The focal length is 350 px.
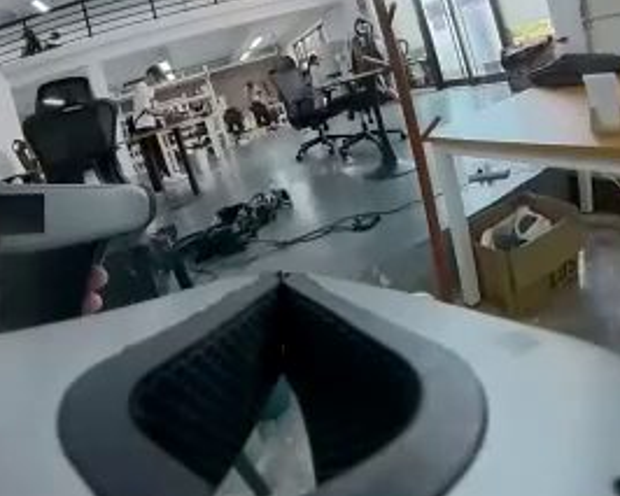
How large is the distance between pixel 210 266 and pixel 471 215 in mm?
1331

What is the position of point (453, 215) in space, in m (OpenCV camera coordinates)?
(0.558, -0.104, 1.360)

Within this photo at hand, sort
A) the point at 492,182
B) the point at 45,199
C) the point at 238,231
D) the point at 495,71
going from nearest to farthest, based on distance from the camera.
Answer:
the point at 45,199 → the point at 492,182 → the point at 238,231 → the point at 495,71

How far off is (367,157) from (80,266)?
3.109 m

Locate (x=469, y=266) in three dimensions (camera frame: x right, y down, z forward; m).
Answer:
(0.653, 0.103, 1.464)

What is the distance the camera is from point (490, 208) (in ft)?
5.182

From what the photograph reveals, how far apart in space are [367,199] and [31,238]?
2.145 m

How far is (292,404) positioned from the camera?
1.407 m

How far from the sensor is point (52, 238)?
142 millimetres

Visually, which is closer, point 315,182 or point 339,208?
point 339,208

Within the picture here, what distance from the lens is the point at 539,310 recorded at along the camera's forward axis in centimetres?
138.1

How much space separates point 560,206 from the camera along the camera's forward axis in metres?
1.390

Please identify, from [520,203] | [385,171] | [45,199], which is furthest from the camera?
[385,171]

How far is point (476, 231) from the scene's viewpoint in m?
1.559

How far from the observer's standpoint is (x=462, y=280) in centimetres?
151.2

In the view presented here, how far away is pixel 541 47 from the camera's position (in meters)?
3.153

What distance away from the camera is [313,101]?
3.554m

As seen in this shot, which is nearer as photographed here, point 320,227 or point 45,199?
point 45,199

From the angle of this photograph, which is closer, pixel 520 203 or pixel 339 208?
pixel 520 203

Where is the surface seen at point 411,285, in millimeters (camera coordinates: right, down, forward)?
(439, 173, 1598)

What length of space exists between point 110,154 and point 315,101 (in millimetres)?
2388

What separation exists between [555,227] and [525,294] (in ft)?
0.932

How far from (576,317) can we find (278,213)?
5.804 ft
